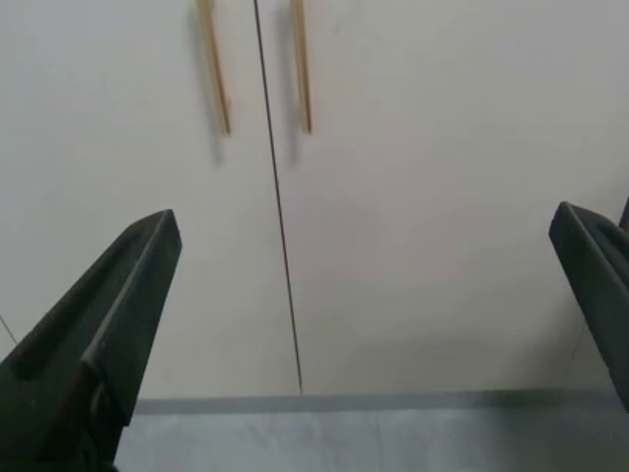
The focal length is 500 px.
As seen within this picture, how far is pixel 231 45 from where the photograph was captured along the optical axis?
0.466 meters

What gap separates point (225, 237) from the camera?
595 mm

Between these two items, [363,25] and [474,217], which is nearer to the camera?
[363,25]

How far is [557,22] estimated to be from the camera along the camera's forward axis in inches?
17.65

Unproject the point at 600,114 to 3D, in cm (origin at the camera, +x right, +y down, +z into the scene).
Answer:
(29.1, -12.4, 49.8)

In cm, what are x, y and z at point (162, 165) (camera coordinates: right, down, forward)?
(-16.1, -7.5, 54.0)

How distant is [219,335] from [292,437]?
9.73 inches

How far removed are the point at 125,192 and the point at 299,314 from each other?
26.3cm

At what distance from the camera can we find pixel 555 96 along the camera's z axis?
488mm

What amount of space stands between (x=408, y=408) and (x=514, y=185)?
1.475 ft

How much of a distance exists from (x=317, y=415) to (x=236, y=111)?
21.47 inches

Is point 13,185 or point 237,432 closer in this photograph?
point 13,185

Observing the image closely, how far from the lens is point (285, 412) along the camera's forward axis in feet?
2.763

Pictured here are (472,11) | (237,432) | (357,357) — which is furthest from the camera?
(237,432)

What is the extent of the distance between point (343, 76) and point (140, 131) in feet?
0.700

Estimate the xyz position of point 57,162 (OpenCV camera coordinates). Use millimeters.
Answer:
(-271, -78, 540)

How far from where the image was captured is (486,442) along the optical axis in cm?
78.6

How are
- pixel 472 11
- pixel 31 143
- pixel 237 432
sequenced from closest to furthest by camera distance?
pixel 472 11 → pixel 31 143 → pixel 237 432

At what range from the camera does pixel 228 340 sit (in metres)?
0.696

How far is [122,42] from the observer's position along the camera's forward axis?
1.531 ft

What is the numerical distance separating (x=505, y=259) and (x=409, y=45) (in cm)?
29.0

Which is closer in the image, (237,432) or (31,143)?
(31,143)

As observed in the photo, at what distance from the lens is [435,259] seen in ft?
1.997
